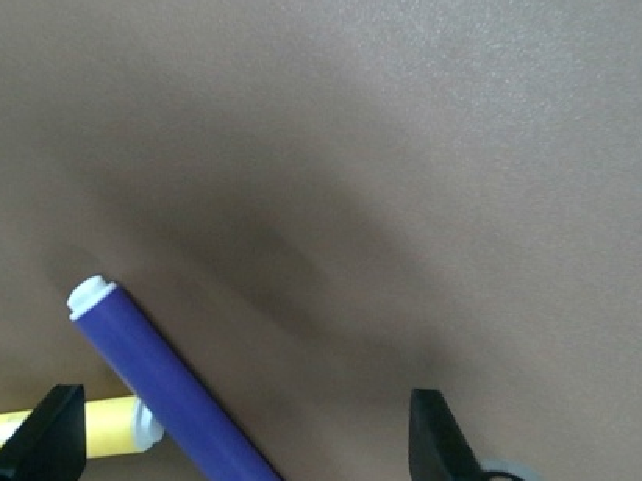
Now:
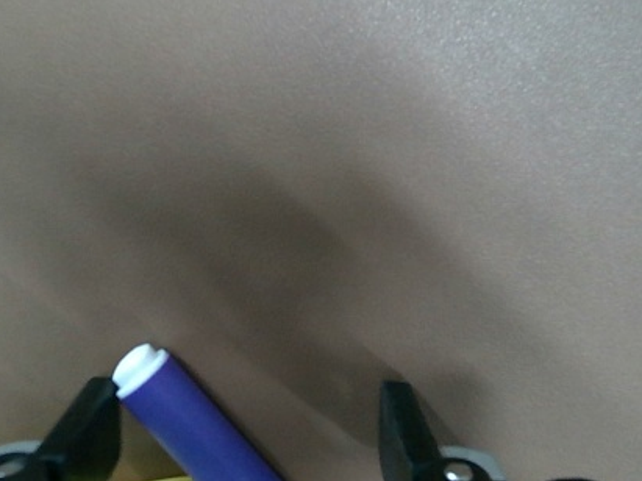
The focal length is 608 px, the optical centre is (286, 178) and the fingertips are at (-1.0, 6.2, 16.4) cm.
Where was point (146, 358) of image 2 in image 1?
[96, 287]
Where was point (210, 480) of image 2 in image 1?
[153, 400]
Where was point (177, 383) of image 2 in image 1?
[124, 309]
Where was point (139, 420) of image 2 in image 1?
[90, 343]
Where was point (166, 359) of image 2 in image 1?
[115, 289]
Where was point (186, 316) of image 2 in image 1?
[140, 256]
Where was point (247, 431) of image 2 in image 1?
[189, 360]
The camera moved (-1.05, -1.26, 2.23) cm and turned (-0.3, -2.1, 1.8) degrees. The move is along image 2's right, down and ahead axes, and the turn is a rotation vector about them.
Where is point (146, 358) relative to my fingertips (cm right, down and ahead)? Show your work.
In image 1: (96, 287)
Lens distortion: small
With the camera's turn undone = (96, 287) rotated by (0.3, 2.1, -1.8) degrees = (124, 288)
Parallax in y = 288 - 358 = -70 px
Pixels from centre = 288 - 178 = 110 px
Depth = (focal length * move down - pixels from centre * move ahead) / parallax = (608 * (-1.26) - 110 * 2.23) / (-70) = (-766.08 - 245.3) / (-70) = -1011.38 / (-70) = 14.4 cm
Right of the camera = (x - centre x) * depth / focal length = (146 - 286) * 14.4 / 608 = -3.3 cm
Down from the camera = (y - centre y) * depth / focal length = (358 - 178) * 14.4 / 608 = 4.3 cm
From the fingertips = (right, down, depth) - fingertips = (-3.3, 4.3, 14.4) - (-1.0, 6.2, 16.4) = (-2.3, -1.9, -2.0) cm
Would closing now pinch that exact spot? no
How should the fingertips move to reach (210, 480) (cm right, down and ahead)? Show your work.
In image 1: (153, 400)
Lens distortion: small
With the camera's turn undone = (153, 400) rotated by (0.3, 2.1, -1.8) degrees = (183, 399)
Parallax in y = 399 - 480 = -81 px
Pixels from centre = 399 - 178 = 221 px
Depth = (focal length * move down - pixels from centre * move ahead) / parallax = (608 * (-1.26) - 221 * 2.23) / (-81) = (-766.08 - 492.83) / (-81) = -1258.91 / (-81) = 15.5 cm
Right of the camera = (x - centre x) * depth / focal length = (210 - 286) * 15.5 / 608 = -1.9 cm
Down from the camera = (y - centre y) * depth / focal length = (480 - 178) * 15.5 / 608 = 7.7 cm
From the fingertips = (right, down, depth) - fingertips = (-1.9, 7.7, 15.5) - (-1.0, 6.2, 16.4) = (-0.9, 1.5, -0.9) cm
Would closing now pinch that exact spot? maybe
